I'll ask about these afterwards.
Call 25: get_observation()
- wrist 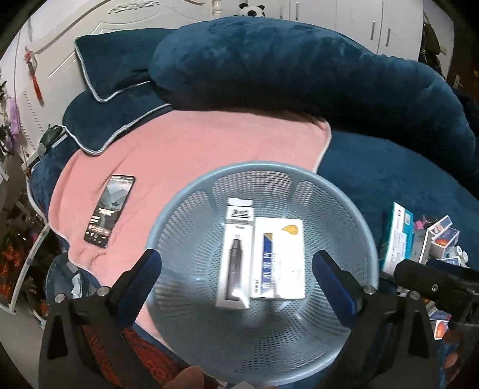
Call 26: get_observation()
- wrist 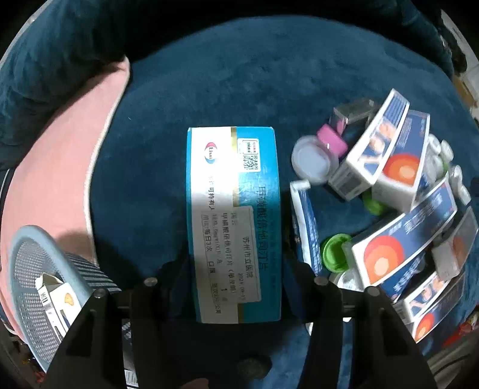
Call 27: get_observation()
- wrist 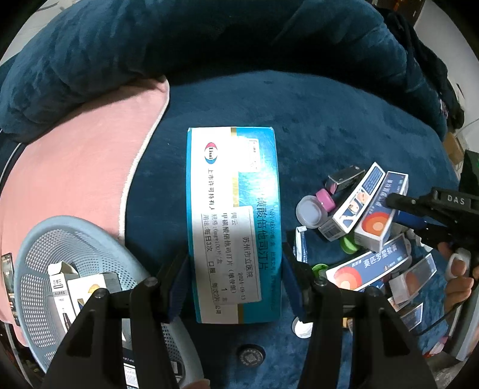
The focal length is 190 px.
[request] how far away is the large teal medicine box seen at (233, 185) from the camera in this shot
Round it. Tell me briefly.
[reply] 0.10 m or so.
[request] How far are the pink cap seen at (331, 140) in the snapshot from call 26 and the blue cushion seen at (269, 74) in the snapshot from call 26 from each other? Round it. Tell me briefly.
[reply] Approximately 0.12 m.
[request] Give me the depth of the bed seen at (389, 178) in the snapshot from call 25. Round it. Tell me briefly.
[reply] Maybe 0.34 m.
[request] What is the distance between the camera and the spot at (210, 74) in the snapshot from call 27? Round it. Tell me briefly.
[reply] Estimated at 0.34 m.
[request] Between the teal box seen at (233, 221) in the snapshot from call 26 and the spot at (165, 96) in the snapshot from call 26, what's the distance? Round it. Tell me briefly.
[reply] Estimated: 0.19 m.
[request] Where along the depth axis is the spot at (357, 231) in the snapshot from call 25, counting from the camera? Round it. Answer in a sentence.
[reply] It's roughly 0.18 m from the lens.
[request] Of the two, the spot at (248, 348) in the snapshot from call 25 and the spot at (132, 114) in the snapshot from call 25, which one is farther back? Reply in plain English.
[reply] The spot at (132, 114) in the snapshot from call 25, by depth.
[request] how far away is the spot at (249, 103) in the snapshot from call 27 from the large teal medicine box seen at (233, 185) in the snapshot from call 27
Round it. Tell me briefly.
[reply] roughly 0.27 m
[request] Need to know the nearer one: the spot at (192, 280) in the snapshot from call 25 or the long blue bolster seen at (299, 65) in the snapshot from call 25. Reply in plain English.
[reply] Looks like the spot at (192, 280) in the snapshot from call 25.
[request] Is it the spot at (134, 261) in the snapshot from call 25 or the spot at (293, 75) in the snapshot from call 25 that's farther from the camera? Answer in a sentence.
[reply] The spot at (293, 75) in the snapshot from call 25 is farther.
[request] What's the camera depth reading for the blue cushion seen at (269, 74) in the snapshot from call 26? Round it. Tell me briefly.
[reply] 0.19 m.
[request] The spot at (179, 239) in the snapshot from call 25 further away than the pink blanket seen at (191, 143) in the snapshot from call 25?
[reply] no
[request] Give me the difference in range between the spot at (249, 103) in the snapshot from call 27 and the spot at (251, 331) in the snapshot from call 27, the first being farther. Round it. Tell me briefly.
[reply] 0.15 m, approximately.
